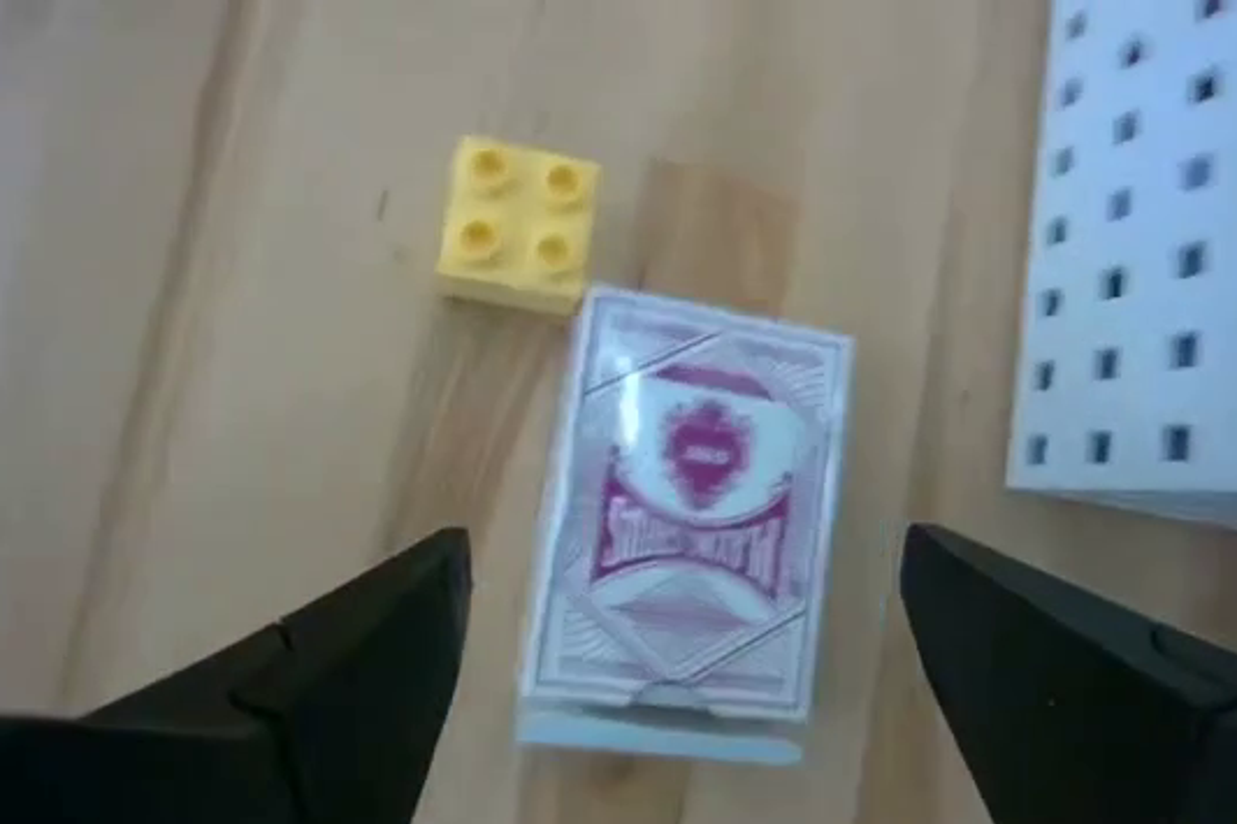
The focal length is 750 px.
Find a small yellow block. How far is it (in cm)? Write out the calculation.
Position in the image: (516, 221)
Edges: (443, 213), (589, 238)
Apparent size = sqrt((589 - 443)**2 + (238 - 213)**2) = 148 px
Real size ~ 3.2 cm
Depth = focal length * real size / apparent size = 750 * 3.2 / 148 = 16.2 cm
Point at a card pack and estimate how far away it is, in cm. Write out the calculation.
Position in the image: (690, 523)
Edges: (655, 753), (714, 307)
Apparent size = sqrt((714 - 655)**2 + (753 - 307)**2) = 450 px
Real size ~ 9.9 cm
Depth = focal length * real size / apparent size = 750 * 9.9 / 450 = 16.5 cm
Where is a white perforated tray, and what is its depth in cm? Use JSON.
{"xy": [1201, 233], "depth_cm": 15.8}
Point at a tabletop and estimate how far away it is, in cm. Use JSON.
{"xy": [158, 349], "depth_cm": 16.4}
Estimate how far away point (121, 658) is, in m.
0.16
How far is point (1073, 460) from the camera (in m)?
0.18
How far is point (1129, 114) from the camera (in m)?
0.18
